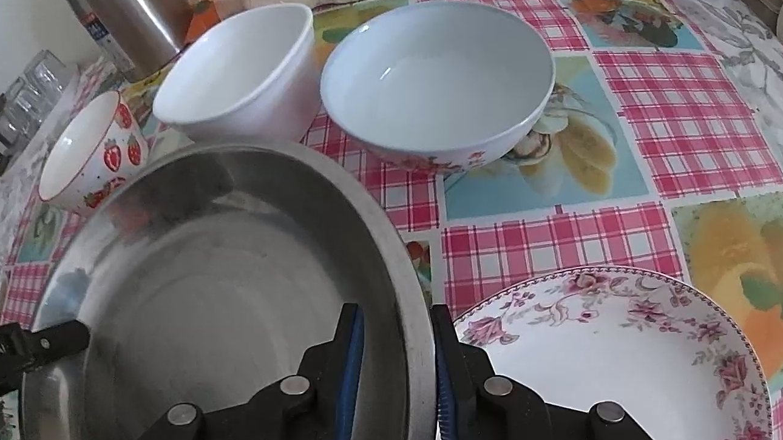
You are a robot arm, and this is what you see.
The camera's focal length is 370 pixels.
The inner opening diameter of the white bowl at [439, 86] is 11cm.
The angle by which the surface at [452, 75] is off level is 8°.
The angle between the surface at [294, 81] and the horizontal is 78°.
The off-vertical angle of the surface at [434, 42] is 46°.
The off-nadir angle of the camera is 30°.
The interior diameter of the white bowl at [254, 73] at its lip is 11cm.
